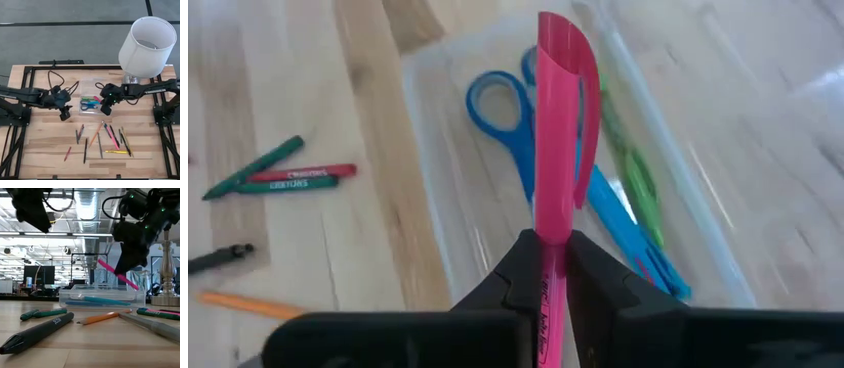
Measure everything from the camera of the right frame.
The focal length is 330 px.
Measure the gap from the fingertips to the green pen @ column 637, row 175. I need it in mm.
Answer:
103
